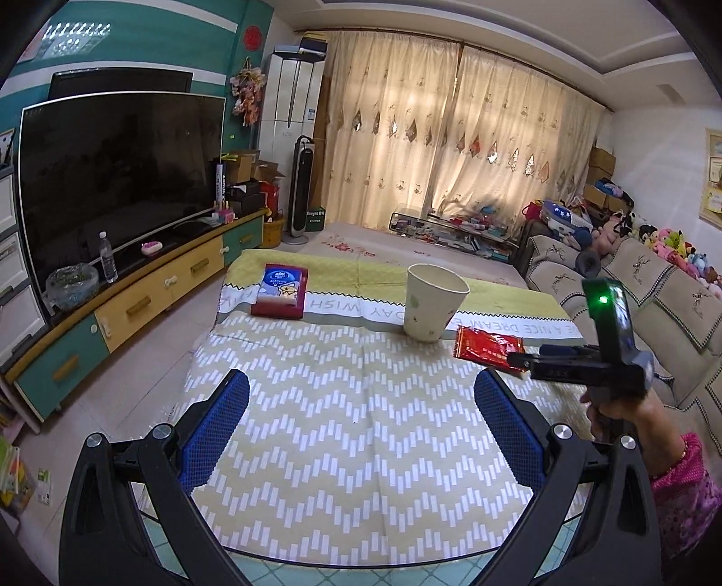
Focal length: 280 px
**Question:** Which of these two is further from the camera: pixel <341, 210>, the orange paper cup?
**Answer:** not in the image

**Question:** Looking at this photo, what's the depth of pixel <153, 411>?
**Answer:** 31.3 inches

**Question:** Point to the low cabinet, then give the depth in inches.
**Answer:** <136, 305>, 39.1 inches

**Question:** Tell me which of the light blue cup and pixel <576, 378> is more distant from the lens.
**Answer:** not in this picture

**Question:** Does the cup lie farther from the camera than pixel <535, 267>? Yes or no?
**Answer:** no

